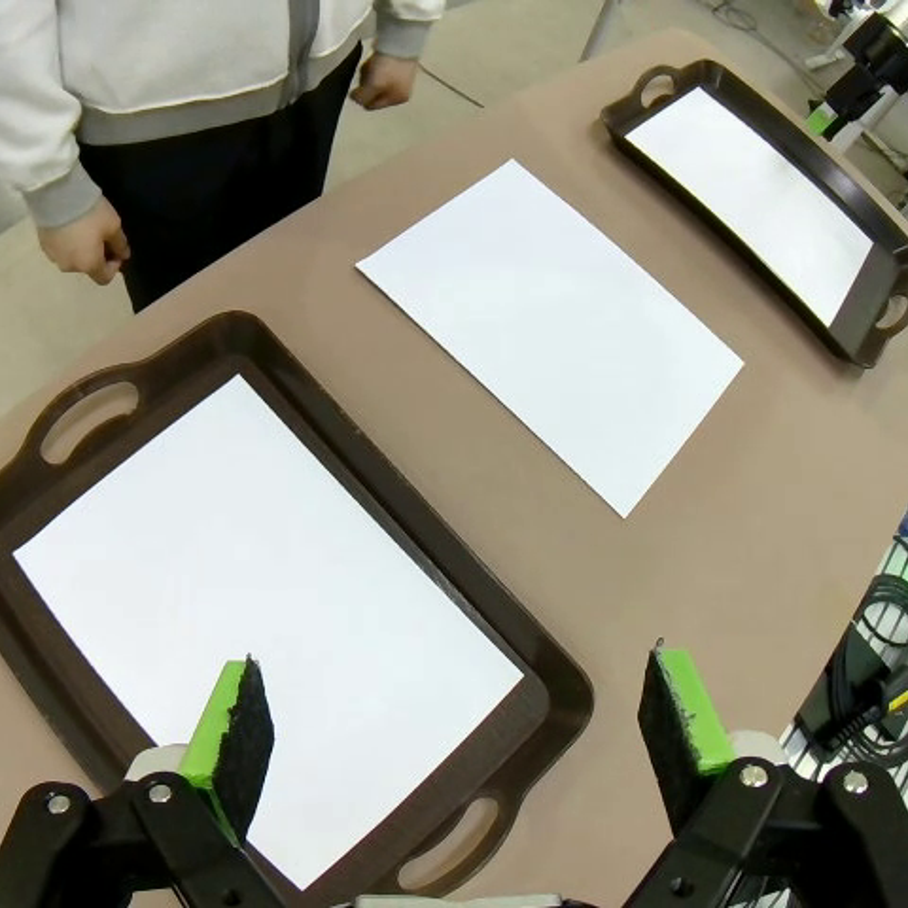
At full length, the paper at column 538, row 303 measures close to 12 inches.
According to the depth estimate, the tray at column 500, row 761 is 17 inches from the camera.
